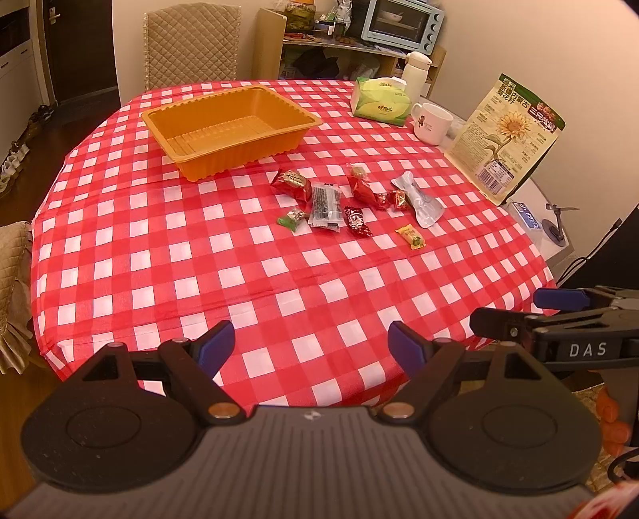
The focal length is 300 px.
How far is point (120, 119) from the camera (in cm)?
53.2
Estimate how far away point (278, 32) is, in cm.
96.6
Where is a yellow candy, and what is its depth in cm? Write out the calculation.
Pixel: (410, 237)
Edge pixels: (402, 226), (422, 248)
Size in pixels = √((422 - 402)² + (248 - 226)²) = 30 px
True size ≈ 4.4 cm
Distance from the camera = focal length × true size / size in pixels = 300 × 4.4 / 30 = 44.0 cm
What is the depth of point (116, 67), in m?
1.03
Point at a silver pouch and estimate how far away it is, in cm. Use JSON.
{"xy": [419, 199], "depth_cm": 47.0}
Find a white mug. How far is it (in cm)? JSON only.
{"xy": [431, 121], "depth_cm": 60.6}
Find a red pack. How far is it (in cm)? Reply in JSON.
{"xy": [291, 184], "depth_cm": 42.4}
